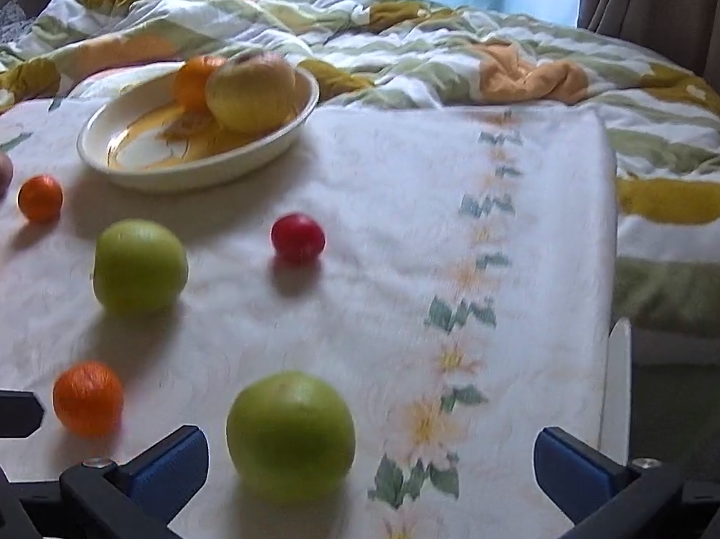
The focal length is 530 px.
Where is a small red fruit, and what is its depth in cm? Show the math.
Pixel: (298, 239)
Edges: (289, 214), (308, 262)
Span in the image = sqrt((308 - 289)**2 + (262 - 214)**2) = 52 px
True span ~ 3.0 cm
Distance = focal length * true span / span in the image = 530 * 3.0 / 52 = 30.6 cm
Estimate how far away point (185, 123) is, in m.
0.42
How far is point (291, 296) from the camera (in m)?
0.29
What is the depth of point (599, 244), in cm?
29.6
